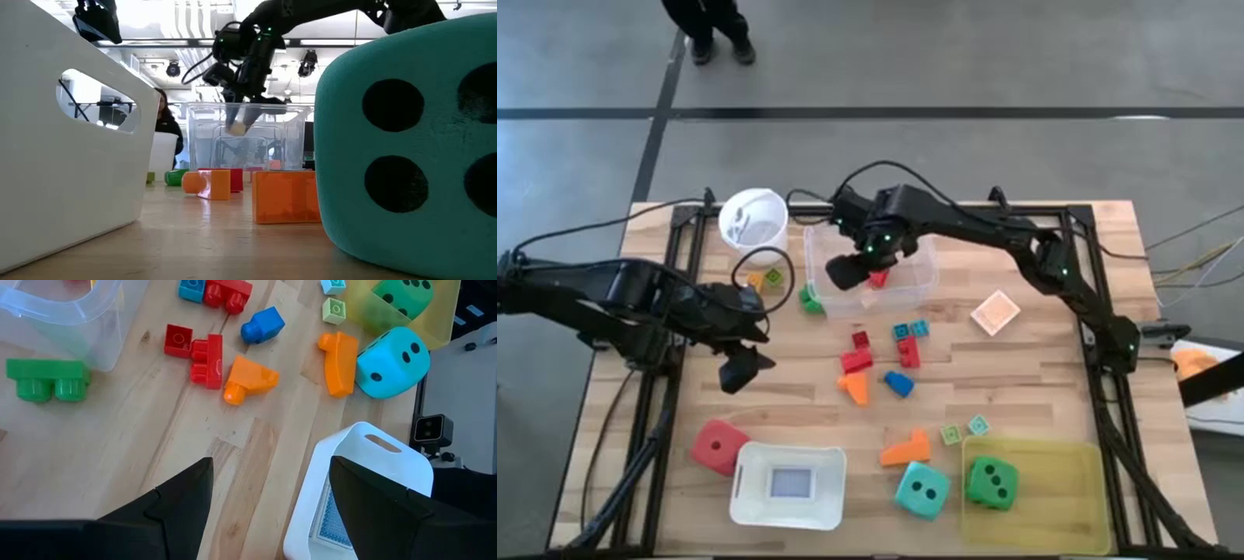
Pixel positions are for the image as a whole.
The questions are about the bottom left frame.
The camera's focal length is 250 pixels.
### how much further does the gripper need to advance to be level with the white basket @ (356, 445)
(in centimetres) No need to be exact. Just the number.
23

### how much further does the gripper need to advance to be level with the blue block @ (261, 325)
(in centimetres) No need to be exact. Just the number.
27

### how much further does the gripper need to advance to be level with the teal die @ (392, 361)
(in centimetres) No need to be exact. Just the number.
26

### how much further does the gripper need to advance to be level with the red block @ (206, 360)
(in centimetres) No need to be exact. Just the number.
23

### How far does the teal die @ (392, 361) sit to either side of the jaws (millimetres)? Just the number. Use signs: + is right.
188

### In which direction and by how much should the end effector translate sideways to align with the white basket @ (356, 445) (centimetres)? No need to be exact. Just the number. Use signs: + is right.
14

